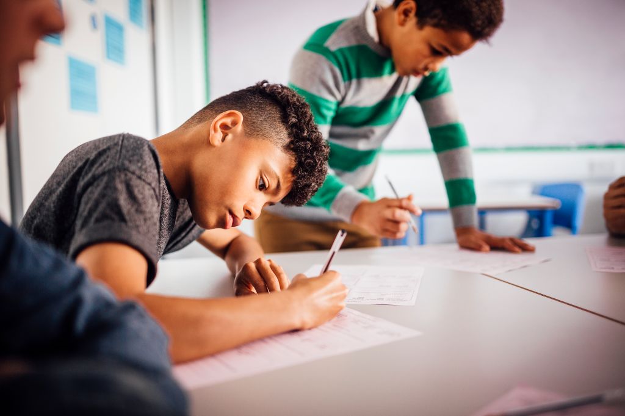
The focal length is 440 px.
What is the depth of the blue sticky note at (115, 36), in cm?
209.0
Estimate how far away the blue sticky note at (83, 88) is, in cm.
178.7
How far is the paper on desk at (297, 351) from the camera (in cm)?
58.5
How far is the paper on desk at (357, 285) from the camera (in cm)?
93.8
